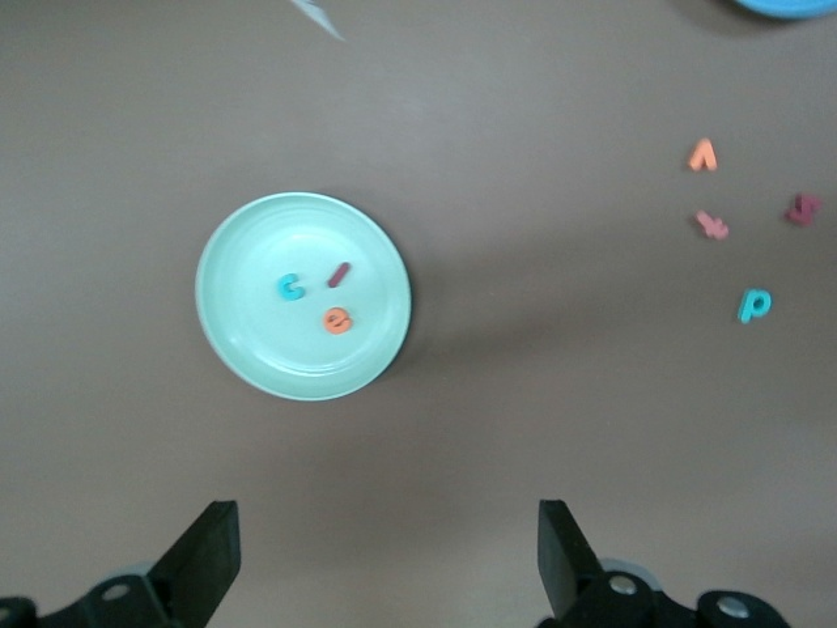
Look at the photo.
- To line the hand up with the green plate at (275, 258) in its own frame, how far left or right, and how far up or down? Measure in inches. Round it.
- 5 in left; 4 in up
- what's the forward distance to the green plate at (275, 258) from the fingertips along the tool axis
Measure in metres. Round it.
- 0.32 m
